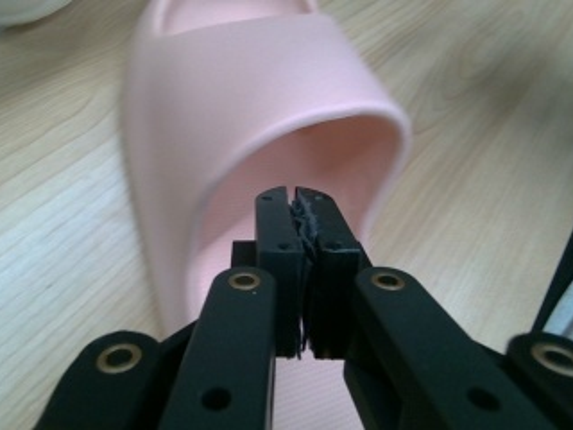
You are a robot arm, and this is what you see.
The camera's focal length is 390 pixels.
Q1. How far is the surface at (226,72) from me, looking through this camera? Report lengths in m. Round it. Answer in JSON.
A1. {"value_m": 0.12}

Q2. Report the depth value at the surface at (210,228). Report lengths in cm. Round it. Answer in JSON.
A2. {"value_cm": 18}

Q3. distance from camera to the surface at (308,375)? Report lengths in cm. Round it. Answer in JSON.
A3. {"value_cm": 18}

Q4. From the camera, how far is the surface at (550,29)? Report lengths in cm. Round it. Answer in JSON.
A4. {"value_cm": 36}

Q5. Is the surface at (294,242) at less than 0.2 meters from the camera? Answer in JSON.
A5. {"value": true}

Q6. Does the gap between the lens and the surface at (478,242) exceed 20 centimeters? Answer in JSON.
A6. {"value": true}

